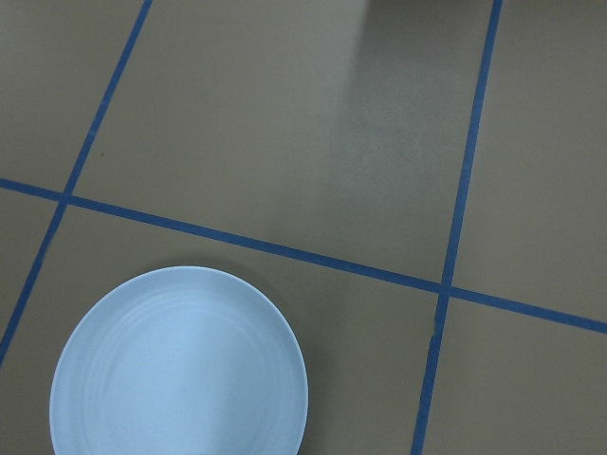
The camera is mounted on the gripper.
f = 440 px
**Question:** For this image, determine the depth of the point at (520, 404). Give it in cm. Digits only.
**Answer:** 40.1

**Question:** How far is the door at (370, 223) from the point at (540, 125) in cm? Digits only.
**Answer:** not in this picture

**Question:** Where along the depth axis is the blue plate at (180, 366), counting from the camera in cm? Digits only.
**Answer:** 41.4

